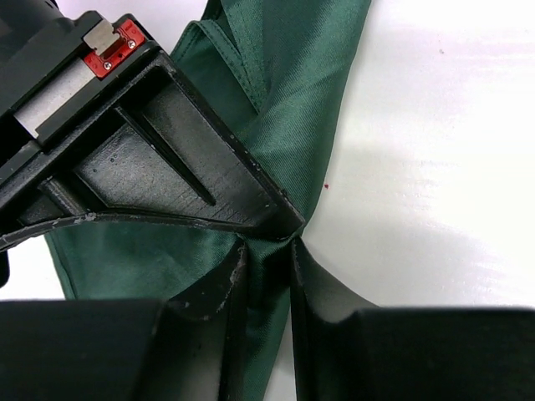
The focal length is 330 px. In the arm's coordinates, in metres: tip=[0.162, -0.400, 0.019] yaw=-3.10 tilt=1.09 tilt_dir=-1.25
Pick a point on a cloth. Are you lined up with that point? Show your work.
Cloth: pixel (268, 63)
Where the gripper would land if it went straight down: (268, 242)
Error right in the image ≈ 0.001 m
Error up in the image ≈ 0.088 m
Image right, in the arm's axes = (cos(yaw), sin(yaw)) = (cos(-3.10), sin(-3.10)) = (-0.999, -0.042)
Image up, in the arm's axes = (-sin(yaw), cos(yaw)) = (0.042, -0.999)
Move = error right * image right + error up * image up = 0.001 * (-0.999, -0.042) + 0.088 * (0.042, -0.999) = (0.003, -0.088) m
Target = tip + move = (0.162, -0.400) + (0.003, -0.088) = (0.165, -0.488) m
Distance to move = sqrt(0.003^2 + (-0.088)^2) = 0.088 m
Lined up (within 0.02 m)? 0.088 >= 0.02, so no
